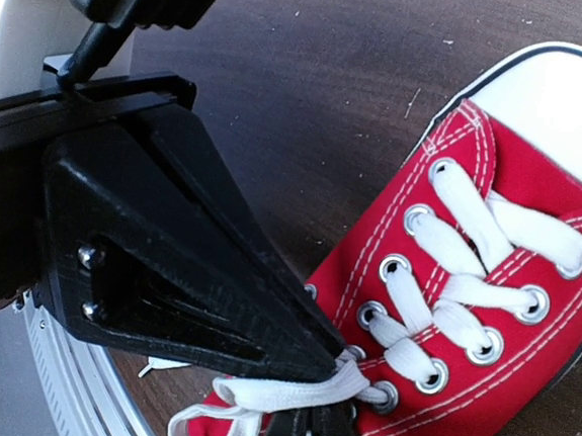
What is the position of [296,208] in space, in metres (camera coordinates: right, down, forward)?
(0.002, -0.004, 0.169)

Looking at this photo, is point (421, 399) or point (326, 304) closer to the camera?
point (421, 399)

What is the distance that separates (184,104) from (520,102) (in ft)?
0.378

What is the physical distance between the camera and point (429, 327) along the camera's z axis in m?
0.085

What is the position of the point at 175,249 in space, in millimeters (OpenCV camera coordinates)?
(-22, 6, 64)

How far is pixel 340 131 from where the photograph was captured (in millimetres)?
169

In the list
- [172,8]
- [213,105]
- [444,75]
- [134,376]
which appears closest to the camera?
[172,8]

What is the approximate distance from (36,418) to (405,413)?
1.312ft

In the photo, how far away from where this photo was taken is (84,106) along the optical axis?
0.071 m

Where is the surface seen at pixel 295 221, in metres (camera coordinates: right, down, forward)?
(0.002, 0.001, 0.168)

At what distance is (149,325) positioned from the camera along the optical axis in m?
0.085

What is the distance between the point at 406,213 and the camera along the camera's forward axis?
0.094 m

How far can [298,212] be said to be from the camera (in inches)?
6.62

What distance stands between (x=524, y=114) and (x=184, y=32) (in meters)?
0.331

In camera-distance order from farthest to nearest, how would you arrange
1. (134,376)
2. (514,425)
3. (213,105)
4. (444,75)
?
(213,105), (134,376), (444,75), (514,425)

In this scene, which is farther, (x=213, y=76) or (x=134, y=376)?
(x=213, y=76)

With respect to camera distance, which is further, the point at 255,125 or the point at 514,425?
the point at 255,125

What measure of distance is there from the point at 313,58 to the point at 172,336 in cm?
17.8

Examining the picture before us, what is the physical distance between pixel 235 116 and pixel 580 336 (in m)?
0.213

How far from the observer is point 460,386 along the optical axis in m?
0.071

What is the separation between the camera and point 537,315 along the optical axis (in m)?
0.067

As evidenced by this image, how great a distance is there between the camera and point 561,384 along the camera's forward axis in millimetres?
86

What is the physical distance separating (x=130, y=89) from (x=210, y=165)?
0.139 ft
